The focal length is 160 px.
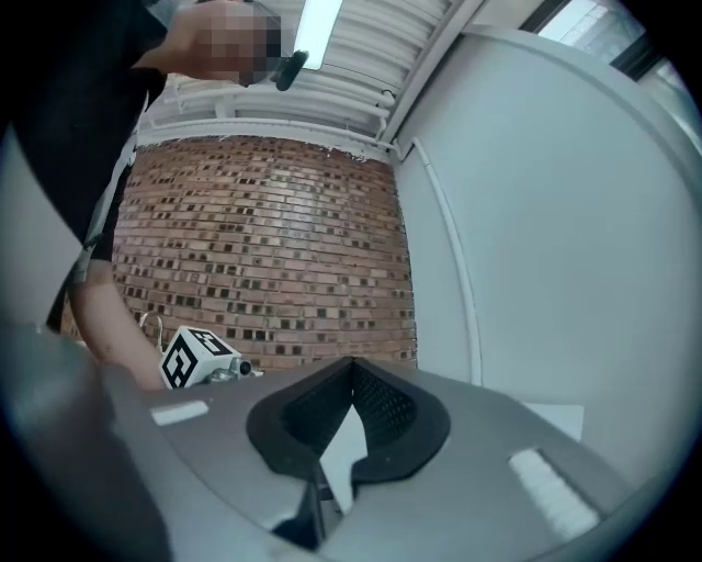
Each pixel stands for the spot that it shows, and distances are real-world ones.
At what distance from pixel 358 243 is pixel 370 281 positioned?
0.24 metres

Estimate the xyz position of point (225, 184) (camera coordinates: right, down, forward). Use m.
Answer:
(-0.824, -0.587, 0.811)

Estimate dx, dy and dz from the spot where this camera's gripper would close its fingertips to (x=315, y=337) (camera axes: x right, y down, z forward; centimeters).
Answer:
(-18.6, 23.6, 65.4)

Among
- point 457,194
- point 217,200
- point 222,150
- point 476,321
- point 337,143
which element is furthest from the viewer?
point 337,143

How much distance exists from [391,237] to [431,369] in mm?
838

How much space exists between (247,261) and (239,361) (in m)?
0.73

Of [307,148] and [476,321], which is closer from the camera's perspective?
[476,321]

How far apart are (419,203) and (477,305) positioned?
73.3cm

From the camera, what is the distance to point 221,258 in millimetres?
706

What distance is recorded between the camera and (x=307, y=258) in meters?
0.86

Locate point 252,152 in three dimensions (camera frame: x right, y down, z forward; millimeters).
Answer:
(-762, -934, 941)

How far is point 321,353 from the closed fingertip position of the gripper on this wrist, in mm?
732

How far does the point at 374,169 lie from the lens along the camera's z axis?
1.26 meters

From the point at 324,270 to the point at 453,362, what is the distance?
78.9cm

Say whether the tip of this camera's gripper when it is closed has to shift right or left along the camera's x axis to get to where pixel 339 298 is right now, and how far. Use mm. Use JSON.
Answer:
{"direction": "left", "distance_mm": 76}

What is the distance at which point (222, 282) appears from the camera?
0.68 meters

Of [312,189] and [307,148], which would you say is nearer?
[312,189]

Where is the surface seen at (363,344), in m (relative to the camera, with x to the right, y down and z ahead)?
(0.043, 0.347, 0.827)

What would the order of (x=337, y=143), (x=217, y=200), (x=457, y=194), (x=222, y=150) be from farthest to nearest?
(x=337, y=143)
(x=222, y=150)
(x=217, y=200)
(x=457, y=194)

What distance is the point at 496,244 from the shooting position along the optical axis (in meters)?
0.53

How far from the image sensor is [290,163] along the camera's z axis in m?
1.01

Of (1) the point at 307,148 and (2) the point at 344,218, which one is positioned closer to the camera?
(2) the point at 344,218

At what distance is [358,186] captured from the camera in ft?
3.72

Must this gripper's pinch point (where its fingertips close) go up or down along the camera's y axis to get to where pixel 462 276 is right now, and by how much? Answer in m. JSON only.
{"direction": "up", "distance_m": 0.060}

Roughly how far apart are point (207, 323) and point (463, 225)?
4.212 ft

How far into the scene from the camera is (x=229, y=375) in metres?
0.15

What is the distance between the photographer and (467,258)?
2.159 feet
